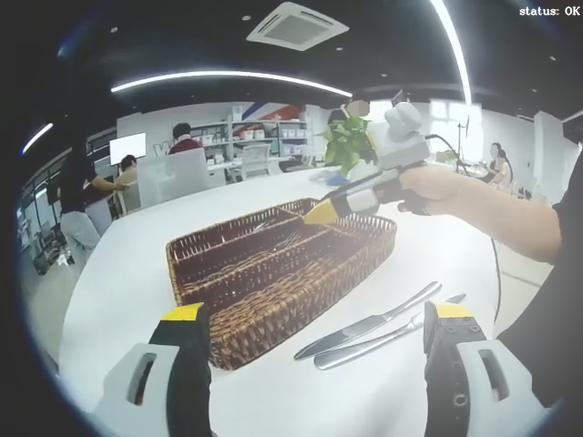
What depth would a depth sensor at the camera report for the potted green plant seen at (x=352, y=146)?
672mm
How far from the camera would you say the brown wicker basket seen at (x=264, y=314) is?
151mm
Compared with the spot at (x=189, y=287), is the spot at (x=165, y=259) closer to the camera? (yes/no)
No
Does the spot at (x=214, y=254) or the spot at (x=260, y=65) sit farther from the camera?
The spot at (x=260, y=65)
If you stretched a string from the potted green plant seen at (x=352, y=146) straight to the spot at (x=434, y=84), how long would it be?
4217mm
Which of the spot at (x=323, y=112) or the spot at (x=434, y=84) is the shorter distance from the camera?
The spot at (x=434, y=84)
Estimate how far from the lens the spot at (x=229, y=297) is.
213mm
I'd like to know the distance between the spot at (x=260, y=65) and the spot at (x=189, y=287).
3928mm
